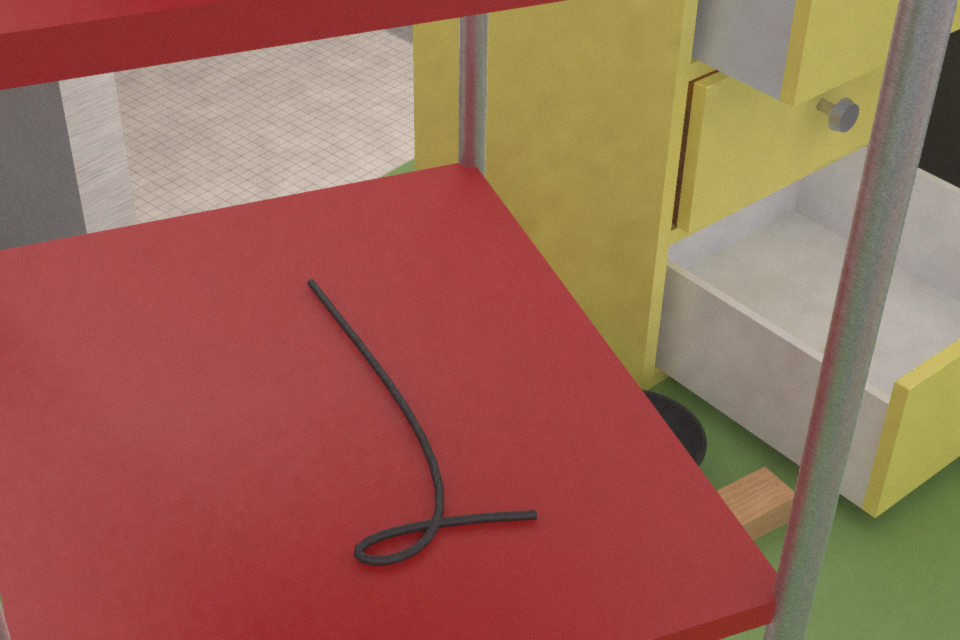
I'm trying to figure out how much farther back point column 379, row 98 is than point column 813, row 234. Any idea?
1.73 m

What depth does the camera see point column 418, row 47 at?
1.22 m

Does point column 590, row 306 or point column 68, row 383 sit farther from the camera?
point column 590, row 306

